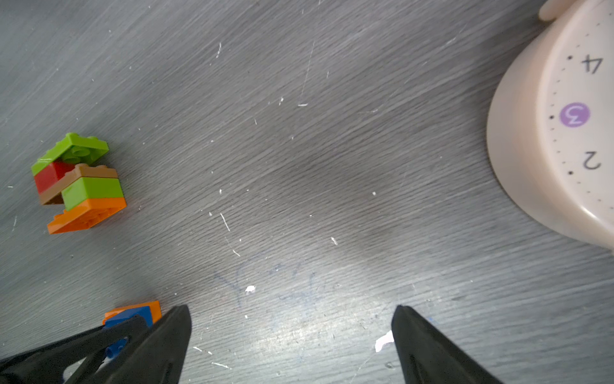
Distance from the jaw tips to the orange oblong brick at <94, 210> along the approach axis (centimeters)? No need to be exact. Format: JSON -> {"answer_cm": 10}
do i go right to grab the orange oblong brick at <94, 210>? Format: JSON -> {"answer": false}
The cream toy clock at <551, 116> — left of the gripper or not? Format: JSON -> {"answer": false}
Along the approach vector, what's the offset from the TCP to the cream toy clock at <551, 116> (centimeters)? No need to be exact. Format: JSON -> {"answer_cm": 4}
